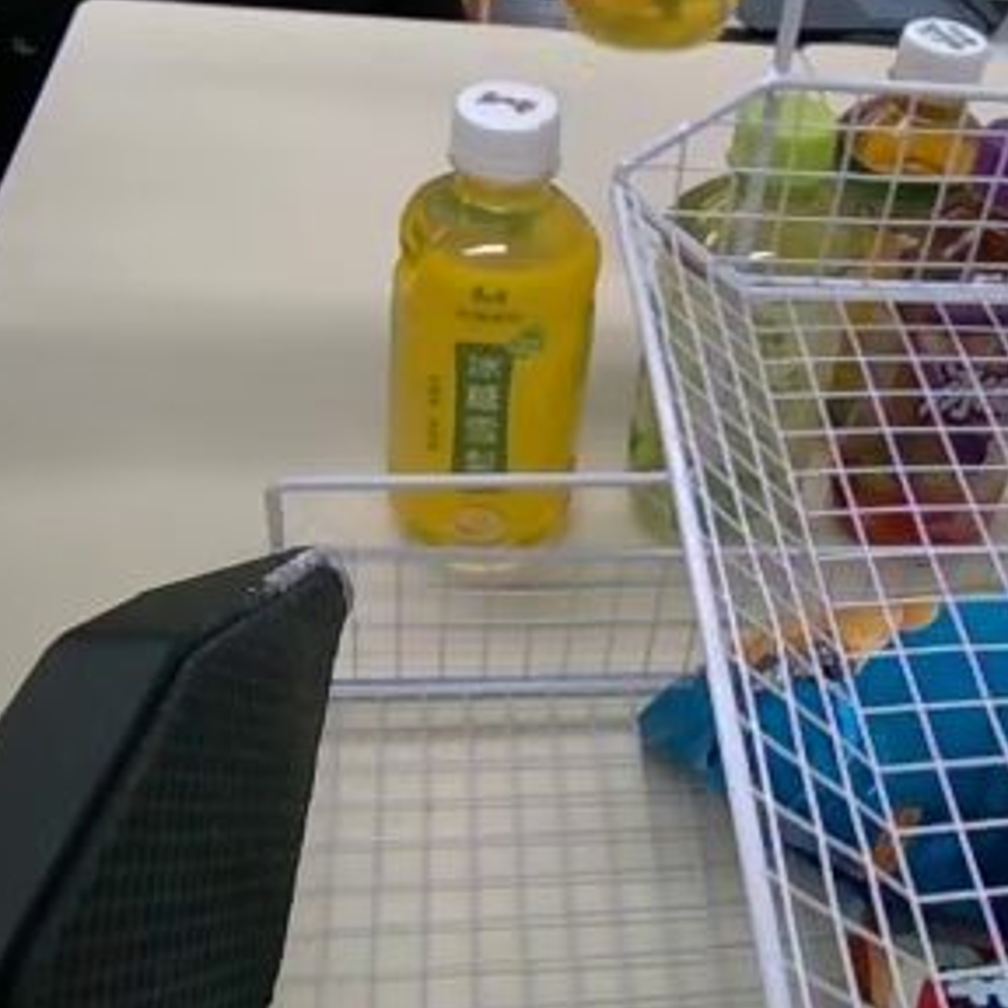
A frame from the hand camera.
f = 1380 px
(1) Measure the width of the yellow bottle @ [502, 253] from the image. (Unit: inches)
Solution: roughly 2 in
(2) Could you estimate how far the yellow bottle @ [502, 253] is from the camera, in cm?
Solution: roughly 37 cm
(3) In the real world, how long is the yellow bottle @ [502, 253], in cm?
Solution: roughly 14 cm
